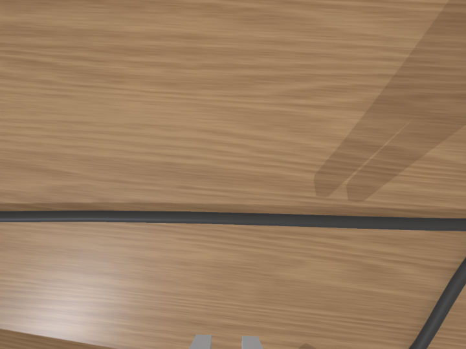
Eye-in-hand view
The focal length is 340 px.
Prompt: To point the jaws dead-on at pixel [100, 125], how much should they move horizontally and vertically in the tool frame, in cm? No need to be exact. Answer in JSON. Use signs: + is right and down.
Response: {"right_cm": -7, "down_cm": -10}

Prompt: Pixel [84, 307]: left or right of the hand? Answer in JSON.
Response: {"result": "left"}

Prompt: Current distance from fingertips to pixel [130, 56], in cm? No need to be exact. Answer in JSON.
Response: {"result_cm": 15}

Prompt: distance camera pixel [100, 125]
Give it in cm. No need to be exact. Answer in JSON.
Response: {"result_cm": 19}

Prompt: How far is it, along the gripper's heading, from the fingertips to pixel [84, 307], in cm? No need to be exact. Answer in JSON.
Response: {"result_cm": 7}

